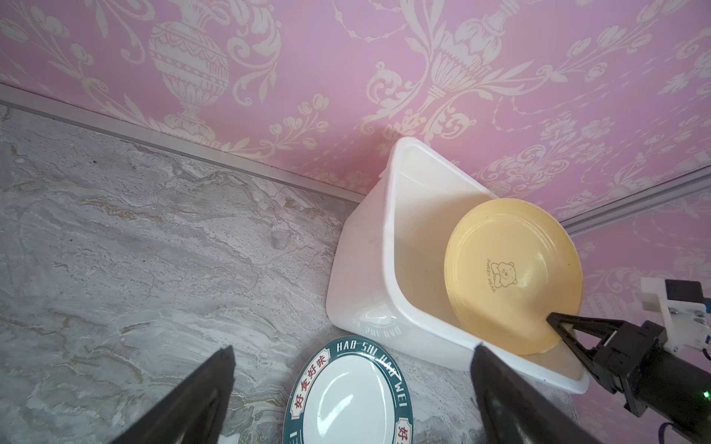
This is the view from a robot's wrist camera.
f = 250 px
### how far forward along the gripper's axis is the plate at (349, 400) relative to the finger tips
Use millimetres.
129 mm

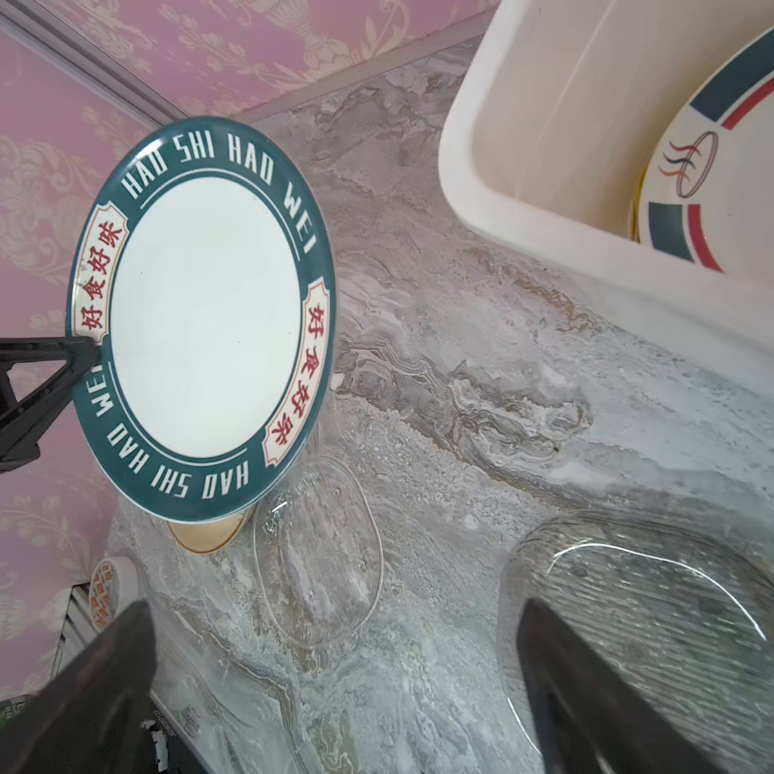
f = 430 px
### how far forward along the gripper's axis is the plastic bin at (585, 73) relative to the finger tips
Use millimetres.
181 mm

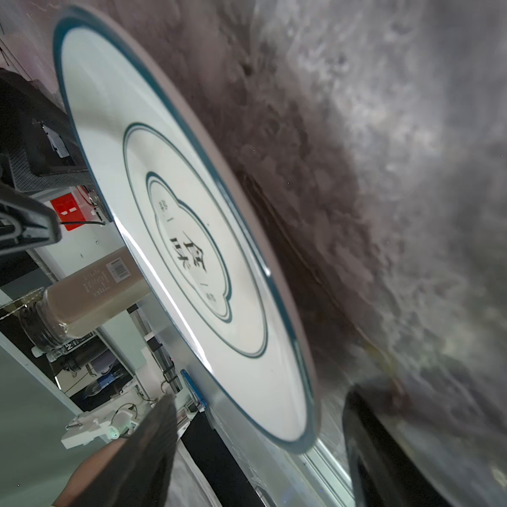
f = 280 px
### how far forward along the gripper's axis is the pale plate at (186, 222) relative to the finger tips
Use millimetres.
37 mm

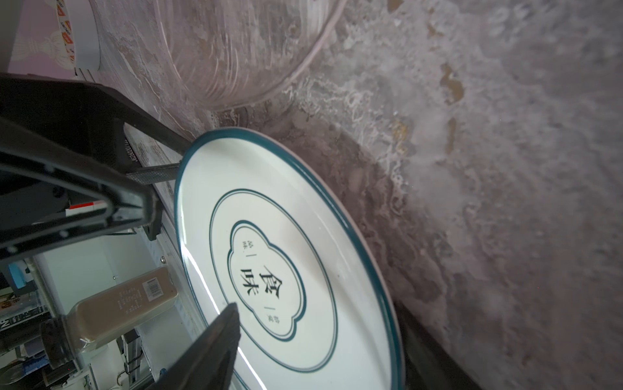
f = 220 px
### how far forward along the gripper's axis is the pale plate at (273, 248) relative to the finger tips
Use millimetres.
33 mm

